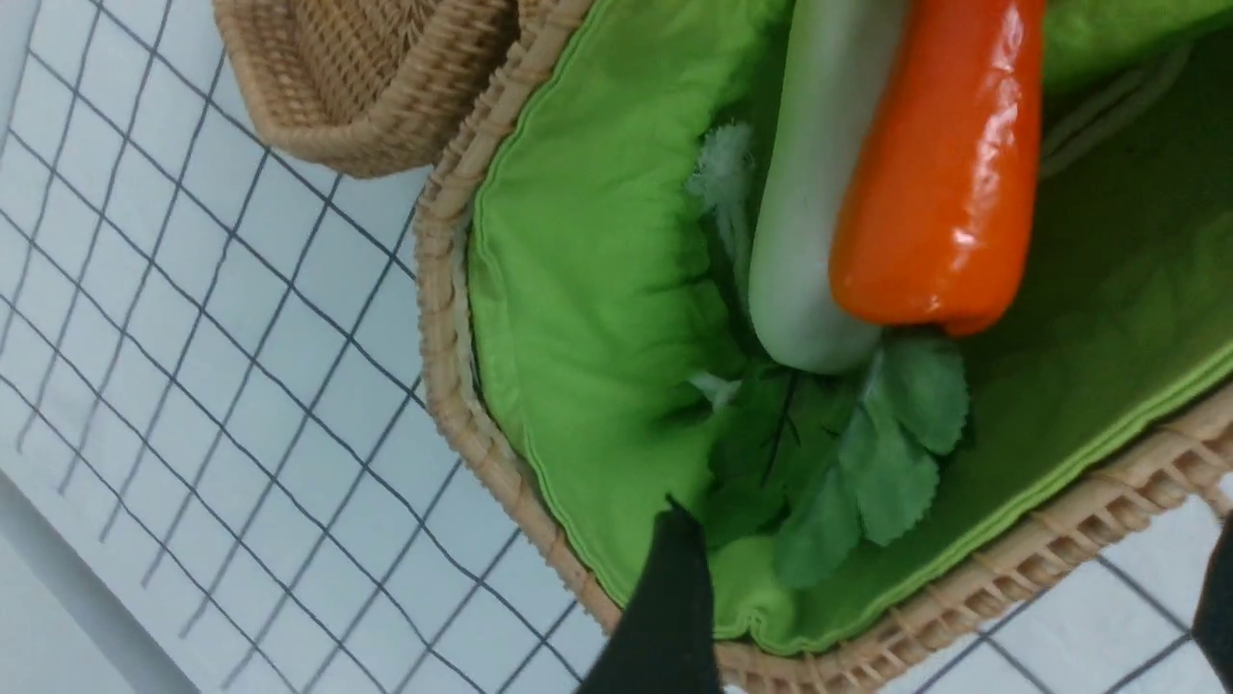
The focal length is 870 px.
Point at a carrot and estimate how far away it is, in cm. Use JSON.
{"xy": [935, 213], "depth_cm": 19.1}
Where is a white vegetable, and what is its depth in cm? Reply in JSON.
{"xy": [845, 30], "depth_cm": 21.0}
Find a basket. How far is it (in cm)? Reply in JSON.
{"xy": [1175, 466], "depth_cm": 15.9}
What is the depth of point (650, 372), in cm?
26.3
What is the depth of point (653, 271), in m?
0.27
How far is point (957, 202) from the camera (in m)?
0.19
